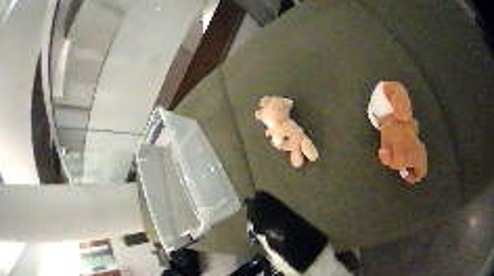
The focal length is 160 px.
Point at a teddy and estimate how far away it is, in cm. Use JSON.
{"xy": [287, 134], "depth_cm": 33.2}
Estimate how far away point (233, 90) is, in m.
0.544
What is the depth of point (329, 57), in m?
0.325
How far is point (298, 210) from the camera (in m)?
0.382
